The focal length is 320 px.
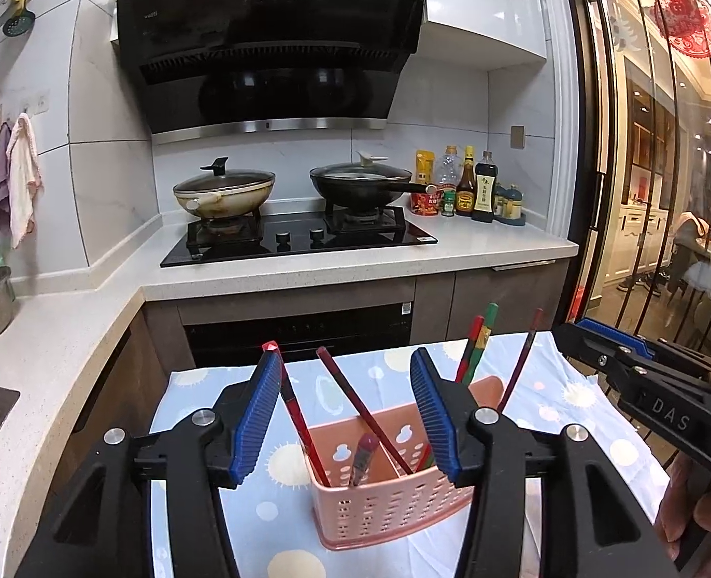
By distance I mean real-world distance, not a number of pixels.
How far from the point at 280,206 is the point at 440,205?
0.621 meters

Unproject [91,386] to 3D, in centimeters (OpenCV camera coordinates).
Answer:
(-41.5, 16.4, 36.0)

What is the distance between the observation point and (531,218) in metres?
1.101

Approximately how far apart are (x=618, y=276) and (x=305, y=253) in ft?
10.493

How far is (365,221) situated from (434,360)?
57.9 cm

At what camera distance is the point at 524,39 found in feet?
2.408

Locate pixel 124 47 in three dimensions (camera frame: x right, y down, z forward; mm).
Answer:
(-641, -662, 512)

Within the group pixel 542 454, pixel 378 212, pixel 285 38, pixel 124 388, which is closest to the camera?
pixel 542 454

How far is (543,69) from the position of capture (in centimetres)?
82.5

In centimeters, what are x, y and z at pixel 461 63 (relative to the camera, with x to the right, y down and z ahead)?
(47.1, -96.2, 107.1)

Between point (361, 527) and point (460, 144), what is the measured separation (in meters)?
1.413

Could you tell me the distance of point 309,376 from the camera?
1.524 feet

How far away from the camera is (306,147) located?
3.641 ft

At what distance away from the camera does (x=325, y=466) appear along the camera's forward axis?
0.804ft

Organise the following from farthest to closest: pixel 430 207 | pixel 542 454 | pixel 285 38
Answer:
1. pixel 430 207
2. pixel 285 38
3. pixel 542 454

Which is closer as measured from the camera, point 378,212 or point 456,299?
point 456,299

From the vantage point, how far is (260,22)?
604mm

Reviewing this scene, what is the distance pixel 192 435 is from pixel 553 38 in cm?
134.3

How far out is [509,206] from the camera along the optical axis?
1.075 metres

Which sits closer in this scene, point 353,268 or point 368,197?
point 353,268

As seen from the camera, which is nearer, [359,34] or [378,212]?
[359,34]

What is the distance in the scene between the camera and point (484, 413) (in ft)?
0.270

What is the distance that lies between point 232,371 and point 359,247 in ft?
1.583
